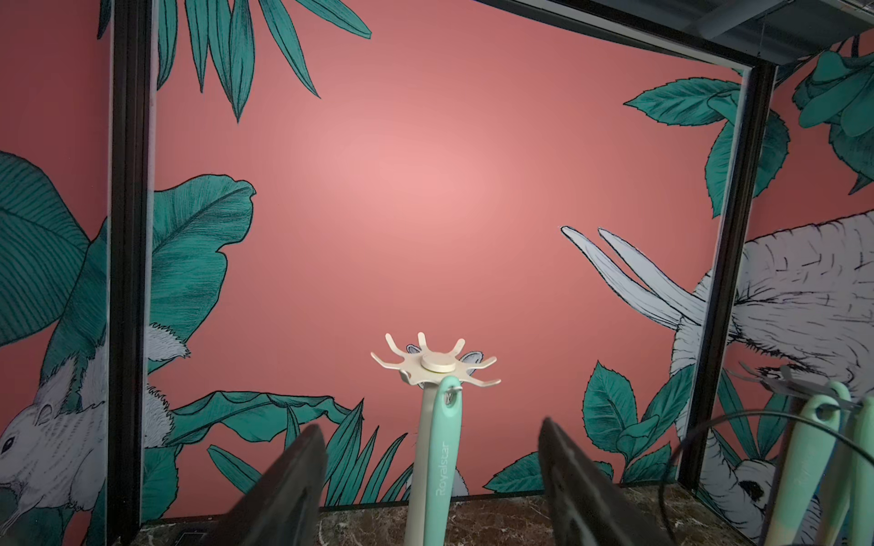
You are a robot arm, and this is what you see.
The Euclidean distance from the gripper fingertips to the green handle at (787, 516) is 37.1 cm.
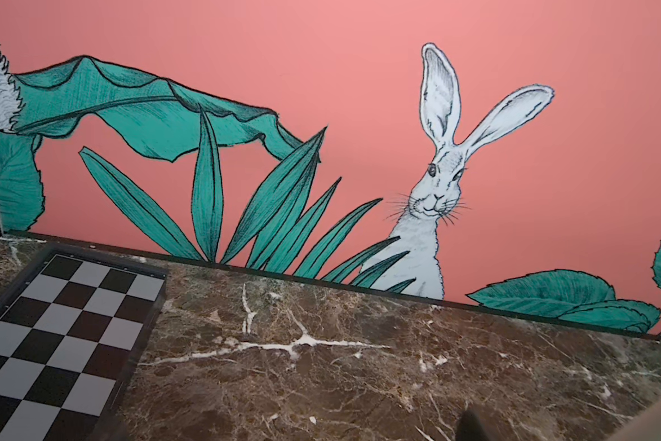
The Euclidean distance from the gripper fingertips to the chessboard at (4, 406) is 26.8 cm.
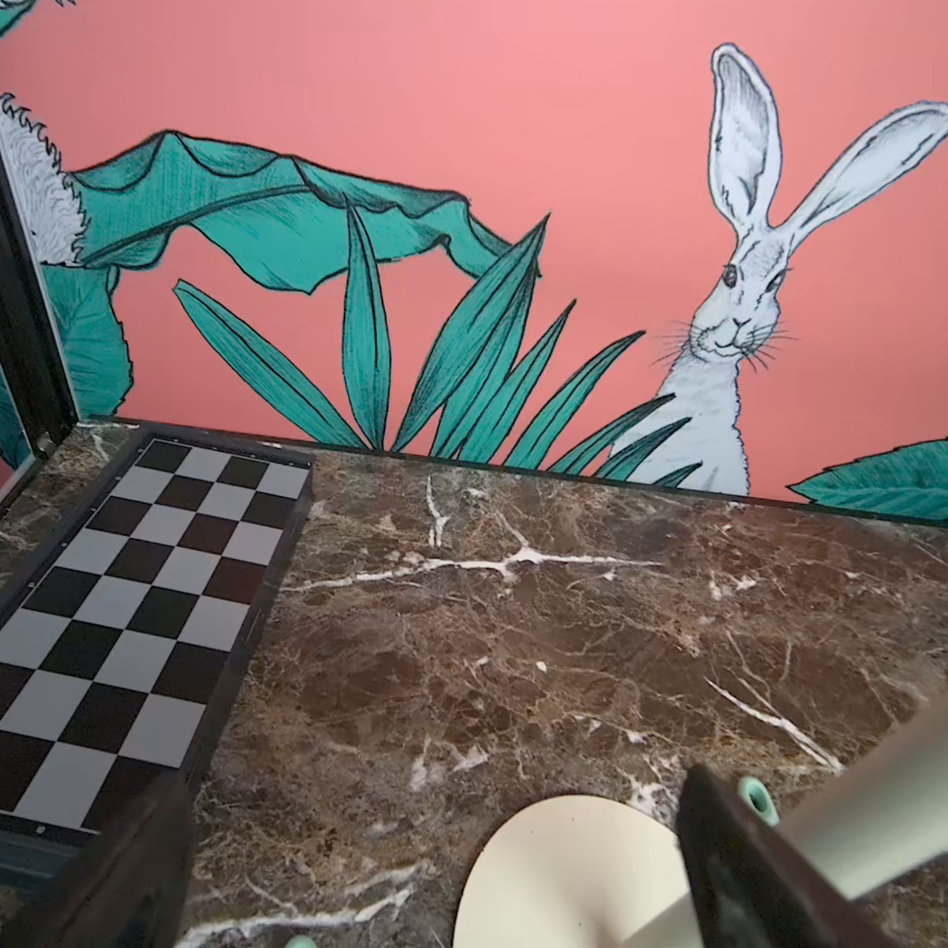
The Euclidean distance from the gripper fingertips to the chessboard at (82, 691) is 23.5 cm.
